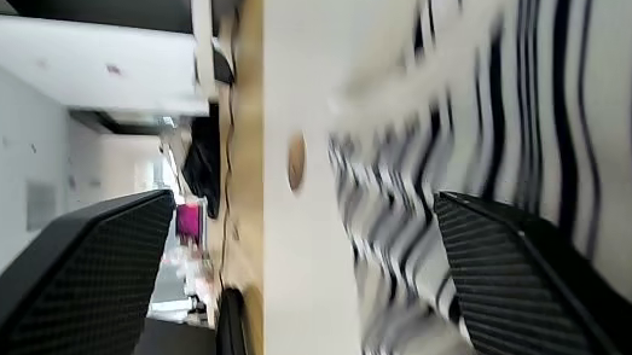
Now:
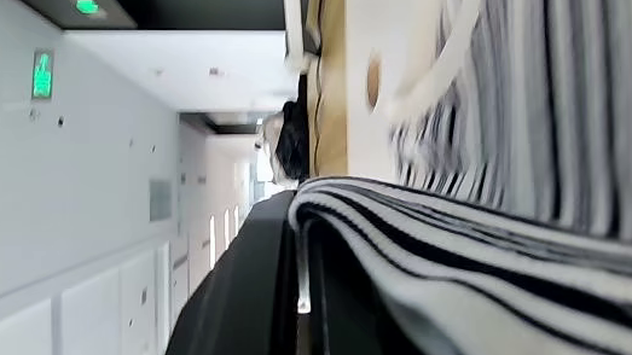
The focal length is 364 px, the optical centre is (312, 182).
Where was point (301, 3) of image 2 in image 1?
[212, 26]
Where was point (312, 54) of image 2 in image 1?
[224, 83]
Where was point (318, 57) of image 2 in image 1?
[231, 85]
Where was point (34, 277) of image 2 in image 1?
out of view
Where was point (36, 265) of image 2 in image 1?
out of view
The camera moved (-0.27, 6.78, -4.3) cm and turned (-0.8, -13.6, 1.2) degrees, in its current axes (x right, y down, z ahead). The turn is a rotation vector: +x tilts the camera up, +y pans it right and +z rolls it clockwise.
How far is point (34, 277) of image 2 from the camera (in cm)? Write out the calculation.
In image 1: out of view, so can't triangulate
Depth: about 223.3 cm
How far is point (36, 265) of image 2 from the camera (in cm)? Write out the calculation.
In image 1: out of view, so can't triangulate
Depth: about 225.8 cm
